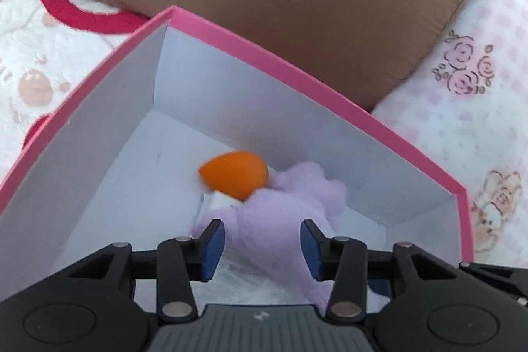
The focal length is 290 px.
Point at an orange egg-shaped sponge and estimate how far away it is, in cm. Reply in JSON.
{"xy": [236, 172], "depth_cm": 21.3}
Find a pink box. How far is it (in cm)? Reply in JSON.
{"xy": [313, 84], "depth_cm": 18.3}
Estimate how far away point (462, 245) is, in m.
0.187
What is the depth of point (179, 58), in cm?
19.2
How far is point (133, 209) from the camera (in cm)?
19.5
